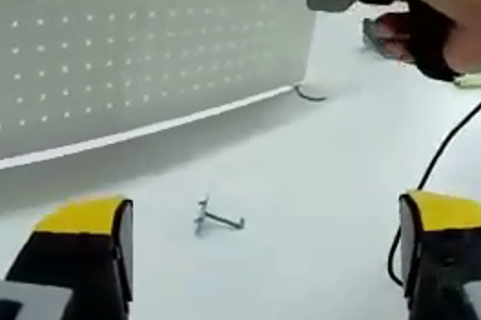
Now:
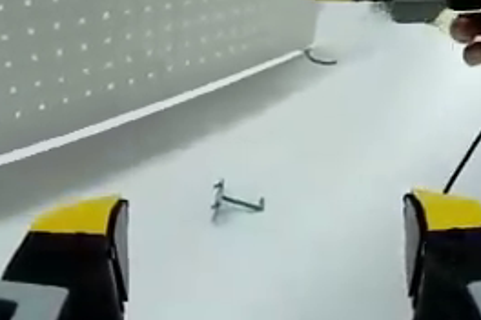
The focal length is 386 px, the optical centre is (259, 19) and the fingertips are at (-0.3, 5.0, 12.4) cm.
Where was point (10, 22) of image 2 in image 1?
[22, 38]
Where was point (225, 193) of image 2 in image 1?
[208, 210]
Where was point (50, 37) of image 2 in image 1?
[57, 54]
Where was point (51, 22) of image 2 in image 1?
[60, 41]
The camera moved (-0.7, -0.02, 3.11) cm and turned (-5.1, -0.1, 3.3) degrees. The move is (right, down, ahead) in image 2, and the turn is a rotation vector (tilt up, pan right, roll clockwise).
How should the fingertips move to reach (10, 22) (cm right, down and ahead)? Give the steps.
Match in image 1: (22, 38)
Lens distortion: too large to triangulate
Estimated depth ≈ 27.6 cm
Right of the camera ≈ -21.0 cm
Down from the camera ≈ 0.3 cm
Offset = (right, down, depth) - fingertips = (-21.0, 0.3, 27.6) - (-0.3, 5.0, 12.4) = (-20.7, -4.7, 15.2) cm
Between the fingers? no
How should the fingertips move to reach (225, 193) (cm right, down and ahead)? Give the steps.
Match in image 1: (208, 210)
Lens distortion: too large to triangulate
Estimated depth ≈ 31.6 cm
Right of the camera ≈ -3.0 cm
Down from the camera ≈ 15.4 cm
Offset = (right, down, depth) - fingertips = (-3.0, 15.4, 31.6) - (-0.3, 5.0, 12.4) = (-2.7, 10.4, 19.2) cm
Between the fingers? no
